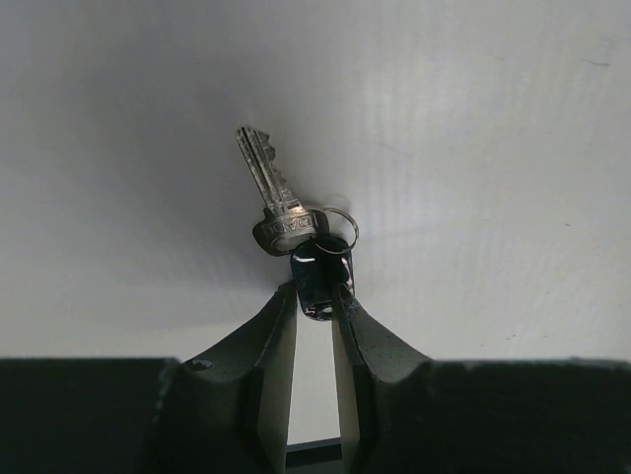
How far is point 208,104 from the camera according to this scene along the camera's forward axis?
0.308 feet

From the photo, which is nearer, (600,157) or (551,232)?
(600,157)

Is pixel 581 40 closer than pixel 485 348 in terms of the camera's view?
Yes

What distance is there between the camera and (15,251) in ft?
0.391

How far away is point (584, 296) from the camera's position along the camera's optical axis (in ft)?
0.566

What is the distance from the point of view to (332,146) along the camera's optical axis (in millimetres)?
106

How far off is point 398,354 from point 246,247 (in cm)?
6.7

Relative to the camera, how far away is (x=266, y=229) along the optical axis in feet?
0.394

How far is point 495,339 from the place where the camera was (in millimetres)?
190

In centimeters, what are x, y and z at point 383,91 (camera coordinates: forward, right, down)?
(9.6, 1.6, -3.8)

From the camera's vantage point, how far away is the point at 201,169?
10.6cm

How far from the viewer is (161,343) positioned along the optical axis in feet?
0.528

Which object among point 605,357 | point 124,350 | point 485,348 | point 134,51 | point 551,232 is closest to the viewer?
point 134,51

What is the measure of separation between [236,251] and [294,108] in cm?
5.3

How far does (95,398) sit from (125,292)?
117mm

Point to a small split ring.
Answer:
[339, 226]

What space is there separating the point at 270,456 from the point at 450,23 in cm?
9.9

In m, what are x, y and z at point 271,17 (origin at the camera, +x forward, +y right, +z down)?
(0.082, -0.010, -0.048)
